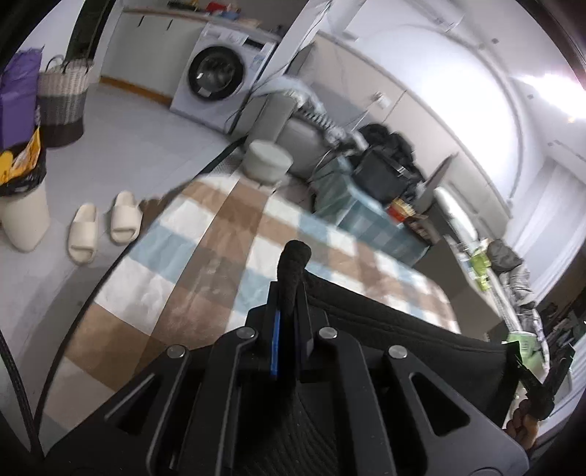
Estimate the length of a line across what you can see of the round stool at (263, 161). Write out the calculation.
Real size: about 30.1 cm
Opposite edges: (245, 153), (286, 172)
Apparent size = sqrt((286 - 245)^2 + (172 - 153)^2) = 45 px
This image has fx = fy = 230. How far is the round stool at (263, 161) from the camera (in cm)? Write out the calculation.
Distance from the camera = focal length * real size / apparent size = 230 * 30.1 / 45 = 153.8 cm
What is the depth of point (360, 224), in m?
1.12
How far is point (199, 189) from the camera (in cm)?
37.7
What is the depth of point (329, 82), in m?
2.16
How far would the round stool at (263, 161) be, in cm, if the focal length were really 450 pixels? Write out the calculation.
Distance from the camera = focal length * real size / apparent size = 450 * 30.1 / 45 = 301.0 cm
